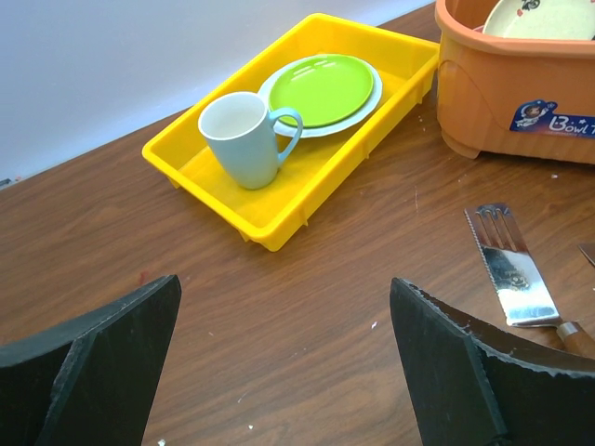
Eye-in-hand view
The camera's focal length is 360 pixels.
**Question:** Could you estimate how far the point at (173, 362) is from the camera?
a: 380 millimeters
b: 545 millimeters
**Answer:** a

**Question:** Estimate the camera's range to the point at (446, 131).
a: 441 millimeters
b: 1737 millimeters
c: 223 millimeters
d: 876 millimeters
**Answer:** a

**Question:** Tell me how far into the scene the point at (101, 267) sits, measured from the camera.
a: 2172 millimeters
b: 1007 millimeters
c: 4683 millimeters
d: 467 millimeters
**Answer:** d

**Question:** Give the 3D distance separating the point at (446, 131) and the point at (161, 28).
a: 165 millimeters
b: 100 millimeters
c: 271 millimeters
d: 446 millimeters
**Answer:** d

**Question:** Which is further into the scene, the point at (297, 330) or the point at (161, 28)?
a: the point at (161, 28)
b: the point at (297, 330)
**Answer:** a

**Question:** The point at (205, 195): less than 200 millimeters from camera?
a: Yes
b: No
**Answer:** b

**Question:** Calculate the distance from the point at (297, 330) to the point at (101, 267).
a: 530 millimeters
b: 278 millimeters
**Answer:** b

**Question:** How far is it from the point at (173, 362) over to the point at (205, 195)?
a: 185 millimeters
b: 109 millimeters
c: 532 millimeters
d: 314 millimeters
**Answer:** a

